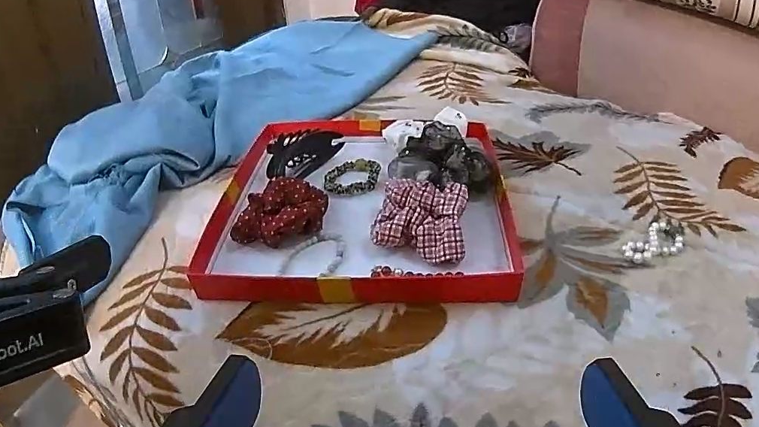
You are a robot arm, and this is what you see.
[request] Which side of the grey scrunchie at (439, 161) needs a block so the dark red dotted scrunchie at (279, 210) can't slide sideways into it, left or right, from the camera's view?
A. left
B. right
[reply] A
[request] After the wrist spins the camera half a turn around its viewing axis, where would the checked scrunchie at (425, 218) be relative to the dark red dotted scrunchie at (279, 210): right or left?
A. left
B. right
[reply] A
